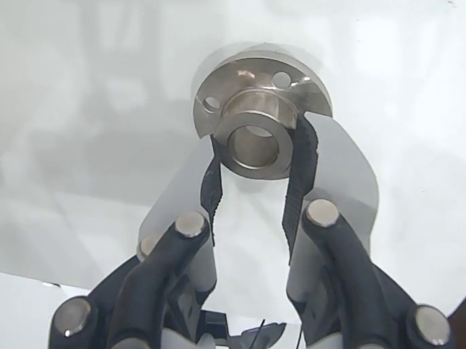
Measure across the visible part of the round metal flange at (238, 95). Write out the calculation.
True size ≈ 3.9 cm
Edges: (209, 74), (290, 133)
Apparent size = √((290 − 209)² + (133 − 74)²) = 100 px
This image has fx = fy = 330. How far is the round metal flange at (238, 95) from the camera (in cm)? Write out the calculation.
Depth = focal length × true size ÷ apparent size = 330 × 3.9 ÷ 100 = 12.9 cm
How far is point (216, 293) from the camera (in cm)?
24.0
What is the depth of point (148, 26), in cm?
13.4
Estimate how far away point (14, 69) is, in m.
0.154
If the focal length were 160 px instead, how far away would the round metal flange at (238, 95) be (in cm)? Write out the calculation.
Depth = focal length × true size ÷ apparent size = 160 × 3.9 ÷ 100 = 6.2 cm
